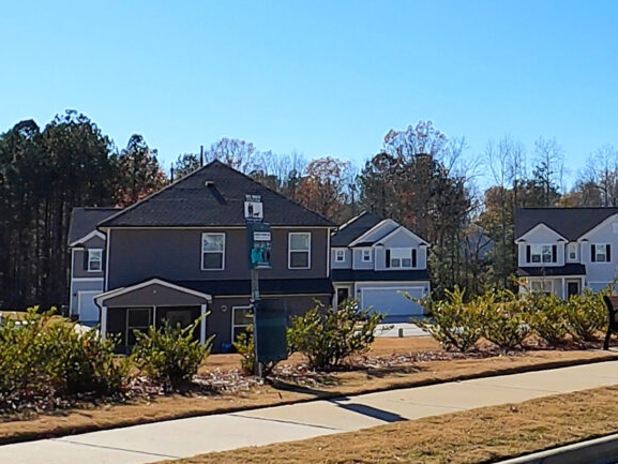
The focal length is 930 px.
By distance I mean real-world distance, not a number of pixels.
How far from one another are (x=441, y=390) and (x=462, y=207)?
2432 inches

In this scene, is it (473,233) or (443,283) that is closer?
(443,283)

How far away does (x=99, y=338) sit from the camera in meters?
11.7

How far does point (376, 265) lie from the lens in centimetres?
6353

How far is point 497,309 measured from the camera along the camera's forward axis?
56.9 ft

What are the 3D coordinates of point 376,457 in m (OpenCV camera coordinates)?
(0.56, 1.87, 7.79)

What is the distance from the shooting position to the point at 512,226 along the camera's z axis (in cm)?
7017

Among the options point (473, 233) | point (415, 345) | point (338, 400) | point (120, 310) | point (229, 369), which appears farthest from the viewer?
point (473, 233)

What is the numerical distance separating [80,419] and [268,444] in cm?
224

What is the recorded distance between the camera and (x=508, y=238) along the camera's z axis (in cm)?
6866

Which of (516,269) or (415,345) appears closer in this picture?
(415,345)

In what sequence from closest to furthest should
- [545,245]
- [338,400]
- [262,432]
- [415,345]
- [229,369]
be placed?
[262,432] < [338,400] < [229,369] < [415,345] < [545,245]

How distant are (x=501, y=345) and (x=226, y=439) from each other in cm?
954

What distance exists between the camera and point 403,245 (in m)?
63.7

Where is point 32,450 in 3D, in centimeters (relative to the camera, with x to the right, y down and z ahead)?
(-241, 191, 836)

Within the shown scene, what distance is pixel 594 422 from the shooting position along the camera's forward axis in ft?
31.4

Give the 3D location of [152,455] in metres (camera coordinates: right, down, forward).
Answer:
(-1.33, 1.91, 8.13)

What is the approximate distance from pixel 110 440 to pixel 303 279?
97.8 ft

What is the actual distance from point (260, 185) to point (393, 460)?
108 ft

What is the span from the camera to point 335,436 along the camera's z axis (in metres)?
8.78

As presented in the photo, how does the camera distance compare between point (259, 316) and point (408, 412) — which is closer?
point (408, 412)

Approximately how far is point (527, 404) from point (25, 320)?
6106 millimetres

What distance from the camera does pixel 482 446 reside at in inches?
328
